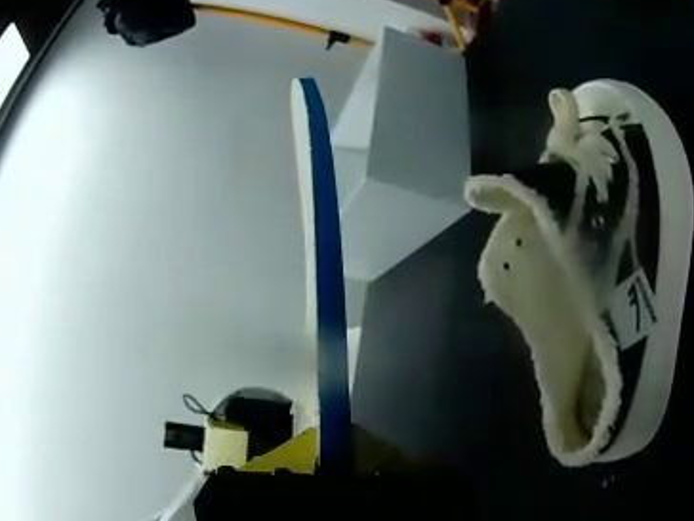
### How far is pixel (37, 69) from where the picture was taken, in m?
About 1.59 m.

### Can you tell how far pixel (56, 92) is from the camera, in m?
About 1.60 m.

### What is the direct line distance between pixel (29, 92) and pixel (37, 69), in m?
About 0.17 m.

